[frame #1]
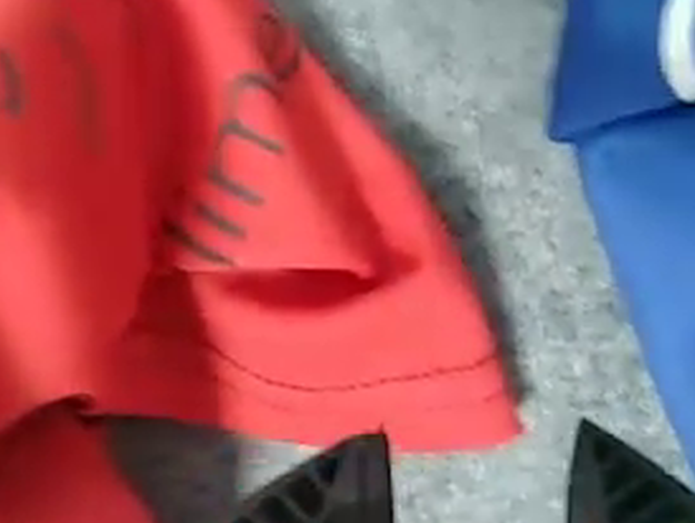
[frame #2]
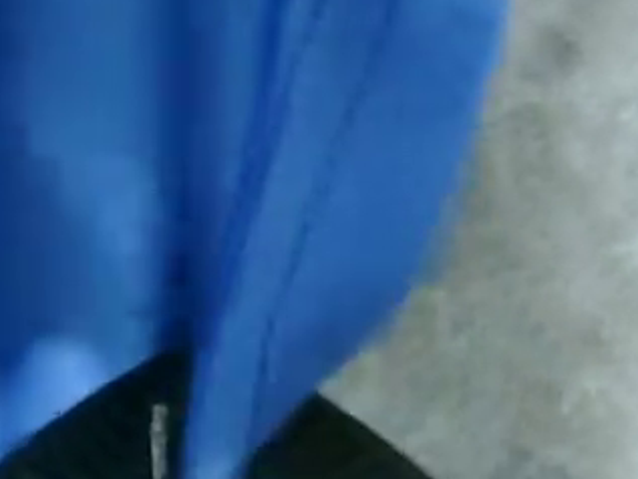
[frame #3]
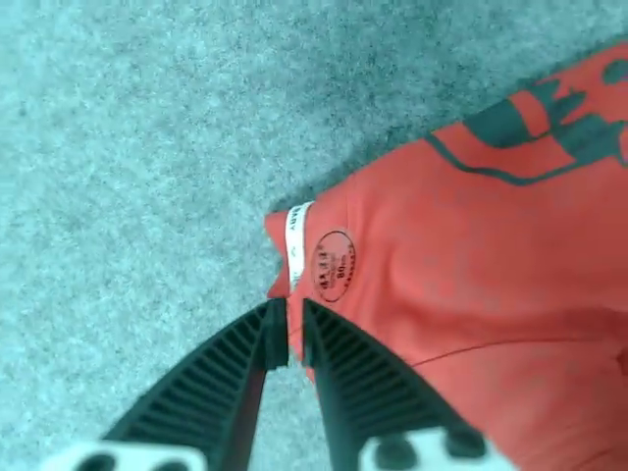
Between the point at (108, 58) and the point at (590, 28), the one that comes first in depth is the point at (590, 28).
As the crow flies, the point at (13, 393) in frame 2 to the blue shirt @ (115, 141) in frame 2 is 4.2 centimetres.
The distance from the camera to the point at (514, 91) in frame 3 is 20.0 centimetres.
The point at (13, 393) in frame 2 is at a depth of 12.5 centimetres.
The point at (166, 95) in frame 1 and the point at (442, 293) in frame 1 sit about 5.6 centimetres from each other.
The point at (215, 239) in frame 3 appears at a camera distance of 23.4 centimetres.
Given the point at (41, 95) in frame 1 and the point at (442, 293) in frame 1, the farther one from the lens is the point at (442, 293) in frame 1.
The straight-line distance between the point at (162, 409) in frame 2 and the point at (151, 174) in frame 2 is 3.2 centimetres.
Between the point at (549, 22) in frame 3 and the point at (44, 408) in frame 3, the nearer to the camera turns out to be the point at (549, 22) in frame 3.
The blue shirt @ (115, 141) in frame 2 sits 10.7 centimetres from the camera.
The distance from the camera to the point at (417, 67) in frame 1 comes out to 20.4 centimetres.
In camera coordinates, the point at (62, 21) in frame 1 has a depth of 17.2 centimetres.
